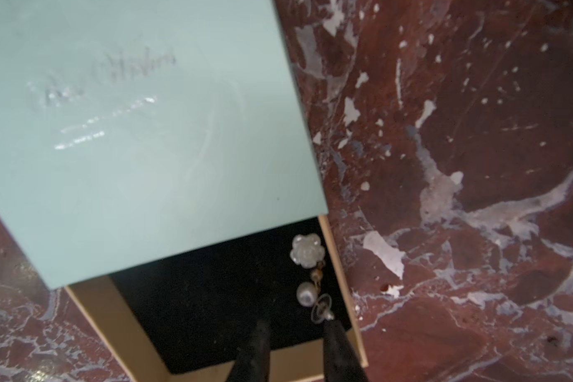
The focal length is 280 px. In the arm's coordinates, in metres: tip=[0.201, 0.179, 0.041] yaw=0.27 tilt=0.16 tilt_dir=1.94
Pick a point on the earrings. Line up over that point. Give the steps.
Earrings: at (308, 262)
Spot straight below the gripper: (296, 303)
Gap right in the picture ≈ 0.004 m
Gap up in the picture ≈ 0.020 m
Picture right, in the arm's axes = (cos(yaw), sin(yaw)) = (cos(0.27), sin(0.27)) = (0.964, 0.267)
Picture up, in the arm's axes = (-sin(yaw), cos(yaw)) = (-0.267, 0.964)
Move = gap right · picture right + gap up · picture up = 0.004 · (0.964, 0.267) + 0.020 · (-0.267, 0.964) = (-0.001, 0.020) m
New position = tip + move = (0.201, 0.179) + (-0.001, 0.020) = (0.200, 0.199) m
Length of the move = √((-0.001)² + 0.020²) = 0.02002 m
Lined up before moving (within 0.02 m)? 0.02002 ≥ 0.02, so no
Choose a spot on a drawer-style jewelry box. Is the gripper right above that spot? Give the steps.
Drawer-style jewelry box: at (112, 93)
Spot straight below the gripper: (296, 303)
Gap right in the picture ≈ -0.045 m
Gap up in the picture ≈ 0.073 m
Picture right, in the arm's axes = (cos(yaw), sin(yaw)) = (cos(0.27), sin(0.27)) = (0.964, 0.267)
Picture up, in the arm's axes = (-sin(yaw), cos(yaw)) = (-0.267, 0.964)
Move = gap right · picture right + gap up · picture up = -0.045 · (0.964, 0.267) + 0.073 · (-0.267, 0.964) = (-0.063, 0.058) m
New position = tip + move = (0.201, 0.179) + (-0.063, 0.058) = (0.138, 0.237) m
Length of the move = √((-0.063)² + 0.058²) = 0.086 m
Lined up (within 0.02 m)? 0.086 ≥ 0.02, so no
